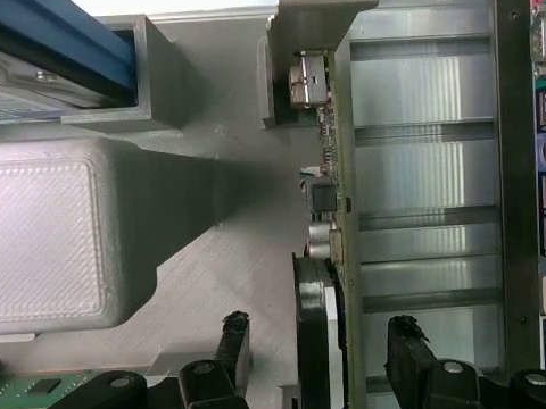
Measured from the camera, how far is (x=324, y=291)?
13.1 centimetres

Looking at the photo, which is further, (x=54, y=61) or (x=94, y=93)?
(x=94, y=93)

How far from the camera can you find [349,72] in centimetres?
20.2

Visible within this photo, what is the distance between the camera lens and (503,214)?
18.9 cm

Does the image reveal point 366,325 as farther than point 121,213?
Yes

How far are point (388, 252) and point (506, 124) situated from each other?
77 mm

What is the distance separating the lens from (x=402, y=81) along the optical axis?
203mm

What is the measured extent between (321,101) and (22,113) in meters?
0.121

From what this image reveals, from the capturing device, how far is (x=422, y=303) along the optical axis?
0.694ft

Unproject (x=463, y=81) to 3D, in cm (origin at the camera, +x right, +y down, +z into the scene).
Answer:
(8.9, -5.7, 20.1)

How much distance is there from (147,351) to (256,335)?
51mm

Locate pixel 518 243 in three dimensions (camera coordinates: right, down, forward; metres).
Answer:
(0.107, 0.017, 0.189)

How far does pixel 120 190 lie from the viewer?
0.067 m

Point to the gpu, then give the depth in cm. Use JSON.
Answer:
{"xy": [322, 291], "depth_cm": 13.1}

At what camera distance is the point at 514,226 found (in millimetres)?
189

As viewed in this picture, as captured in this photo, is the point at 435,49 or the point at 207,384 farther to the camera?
the point at 435,49

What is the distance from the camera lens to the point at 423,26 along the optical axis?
200mm

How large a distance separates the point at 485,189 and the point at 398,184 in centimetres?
4.1
